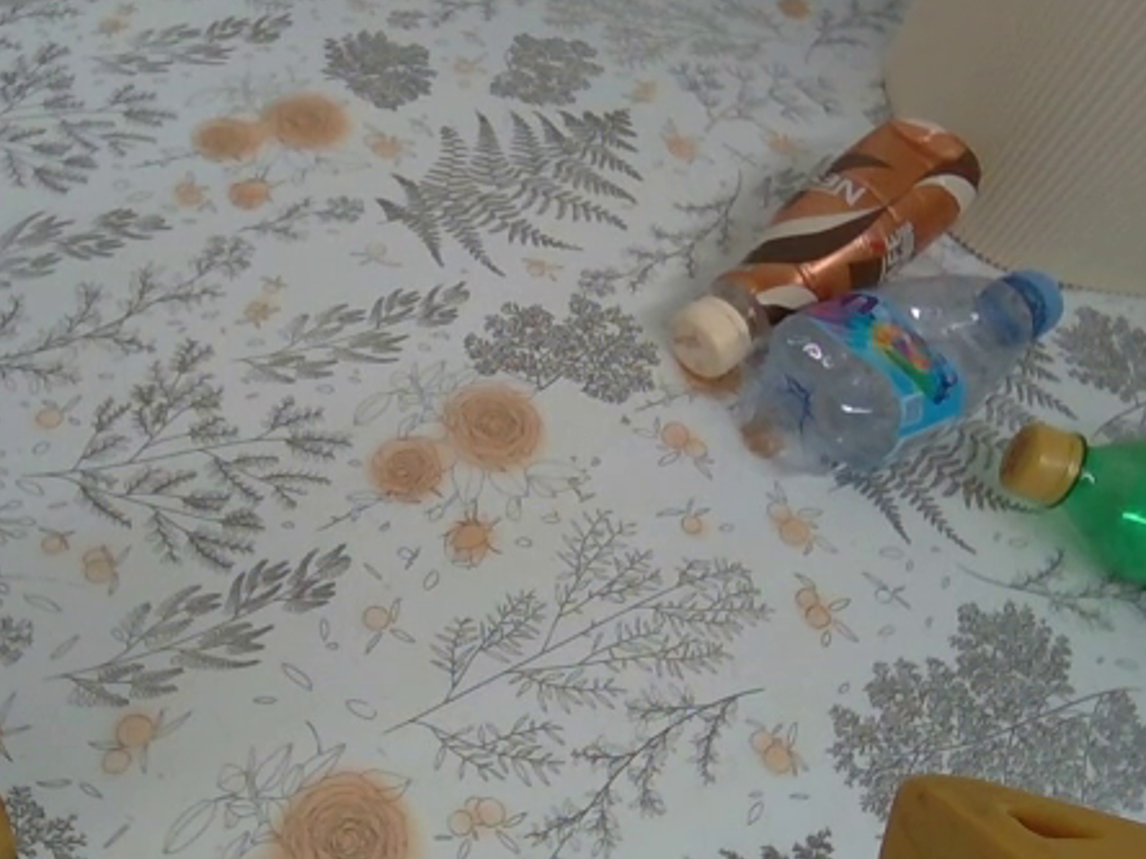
If you pull the brown-labelled bottle at [894, 192] toward the centre of the photo, on which side of it are you, left or right?
A. left
B. right
A

Suppose the lens faces north horizontally: is the brown-labelled bottle at [894, 192] more to the east or west of the image centre?
A. west
B. east
B

